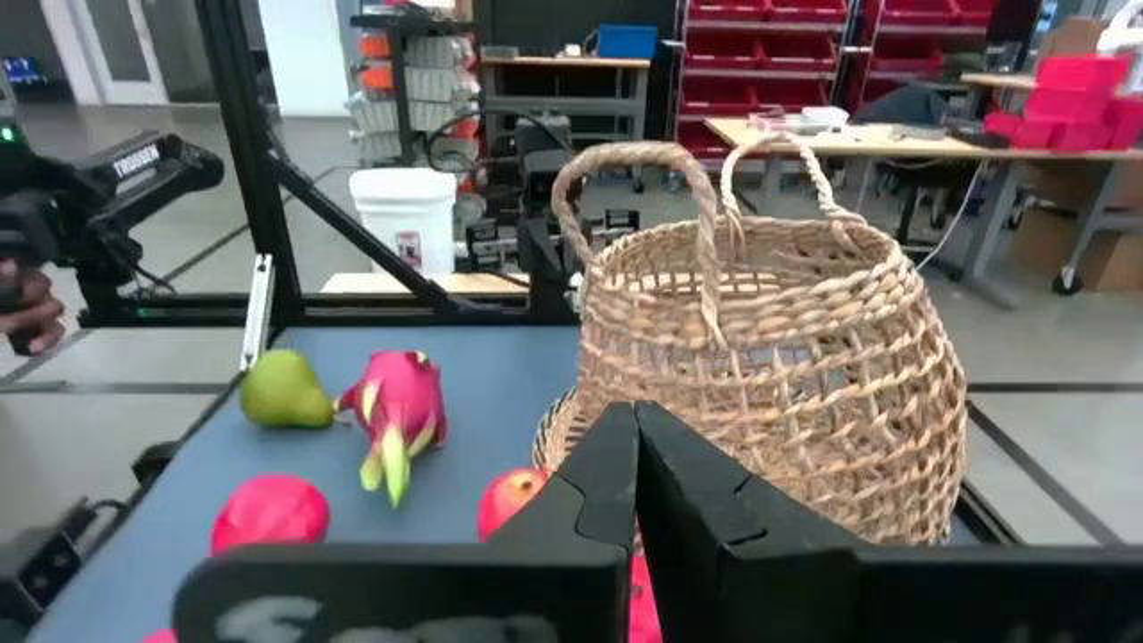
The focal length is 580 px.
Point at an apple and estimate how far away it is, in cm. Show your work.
Location: (518, 484)
Opposite edges: (477, 522), (535, 469)
Apparent span = sqrt((535 - 477)^2 + (522 - 469)^2) = 79 px
Physical span: about 5.8 cm
Distance = focal length * physical span / apparent span = 580 * 5.8 / 79 = 42.6 cm
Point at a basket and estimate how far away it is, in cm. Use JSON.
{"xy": [763, 327], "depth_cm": 35.2}
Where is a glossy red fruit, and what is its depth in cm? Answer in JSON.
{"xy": [275, 511], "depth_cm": 41.0}
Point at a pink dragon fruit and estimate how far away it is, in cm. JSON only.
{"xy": [395, 400], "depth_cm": 51.9}
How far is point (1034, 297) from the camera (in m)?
2.819
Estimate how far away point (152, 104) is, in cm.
517.9
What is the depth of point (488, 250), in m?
0.599
